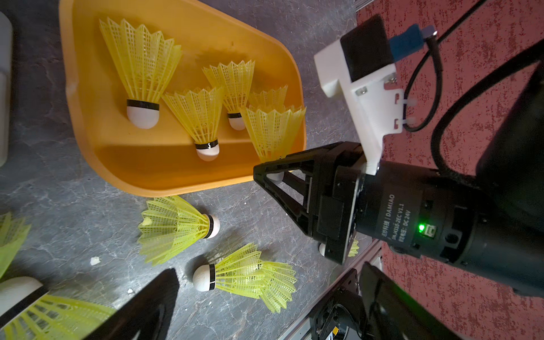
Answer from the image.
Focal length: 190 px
Give the two-axis move, ignoring depth, that centers the gripper on the shuttlecock at (x=146, y=57). In centimetres, please.
Answer:
Left: 10.4 cm, up: 9.4 cm
In gripper-forward terms, how far away is the shuttlecock at (x=146, y=57) from the tips in centimetres?
Answer:
12.1 cm
Whether the shallow orange-yellow plastic storage box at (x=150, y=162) is to the gripper's right. True or false?
Answer:
False
How far must the jaws travel forward to reach the level of the shallow orange-yellow plastic storage box in centimetres?
Answer:
12.1 cm
